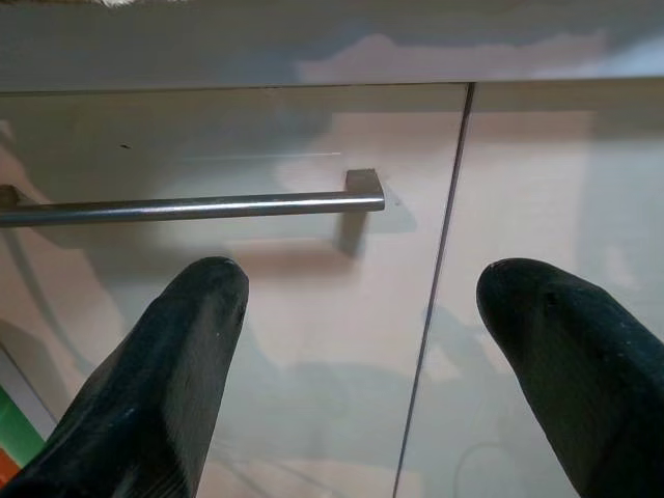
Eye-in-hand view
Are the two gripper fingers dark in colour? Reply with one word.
Yes
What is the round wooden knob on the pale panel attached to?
There is no round wooden knob on the panel; what it has is a metal bar handle.
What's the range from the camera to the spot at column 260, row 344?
0.285 meters
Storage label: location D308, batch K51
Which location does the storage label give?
Location D308
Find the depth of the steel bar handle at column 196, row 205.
0.175 meters
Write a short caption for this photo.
Two dark gripper fingers reach toward a pale cabinet front with a metal bar handle.
